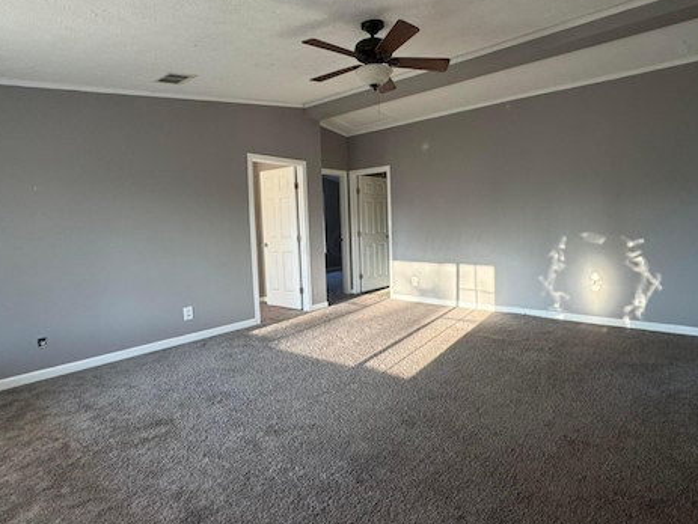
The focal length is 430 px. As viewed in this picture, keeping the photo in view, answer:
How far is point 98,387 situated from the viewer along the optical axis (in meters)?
3.82

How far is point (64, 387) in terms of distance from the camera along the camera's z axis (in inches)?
153

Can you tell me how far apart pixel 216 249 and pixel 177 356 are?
1267mm

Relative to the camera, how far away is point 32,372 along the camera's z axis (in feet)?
13.4

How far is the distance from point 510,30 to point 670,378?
299cm

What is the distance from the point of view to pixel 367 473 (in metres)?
2.26

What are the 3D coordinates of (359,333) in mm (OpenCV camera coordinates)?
(146, 776, 4825)

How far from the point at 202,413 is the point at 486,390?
6.54 ft

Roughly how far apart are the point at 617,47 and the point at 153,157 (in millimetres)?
4618

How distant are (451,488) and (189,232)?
3873mm

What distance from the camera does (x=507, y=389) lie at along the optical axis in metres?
3.12

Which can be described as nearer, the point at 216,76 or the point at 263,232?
the point at 216,76

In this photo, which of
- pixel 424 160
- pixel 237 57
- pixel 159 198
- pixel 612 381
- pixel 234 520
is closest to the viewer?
pixel 234 520

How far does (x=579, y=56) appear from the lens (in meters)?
3.85

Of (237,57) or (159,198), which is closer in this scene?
(237,57)

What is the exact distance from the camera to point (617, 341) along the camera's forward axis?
401cm

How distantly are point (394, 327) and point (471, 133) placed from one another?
8.95 feet

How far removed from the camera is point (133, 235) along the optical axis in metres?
4.56

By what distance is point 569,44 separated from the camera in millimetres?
3236

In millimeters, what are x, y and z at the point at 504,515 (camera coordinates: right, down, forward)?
(677, 1089, 1848)

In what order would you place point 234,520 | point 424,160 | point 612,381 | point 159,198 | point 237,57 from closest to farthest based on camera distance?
1. point 234,520
2. point 612,381
3. point 237,57
4. point 159,198
5. point 424,160

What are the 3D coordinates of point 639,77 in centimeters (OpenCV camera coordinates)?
(301, -191, 406)

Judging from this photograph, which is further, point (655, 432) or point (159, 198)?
point (159, 198)
